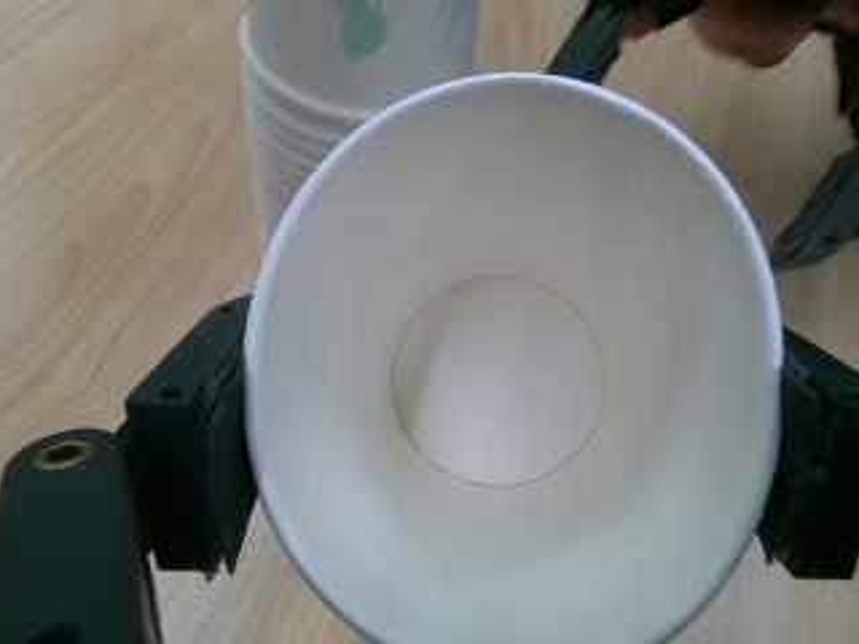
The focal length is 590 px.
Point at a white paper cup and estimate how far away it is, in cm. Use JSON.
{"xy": [516, 342], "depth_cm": 12.4}
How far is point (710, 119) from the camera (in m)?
0.361
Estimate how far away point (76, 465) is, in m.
0.064
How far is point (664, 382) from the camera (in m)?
0.096
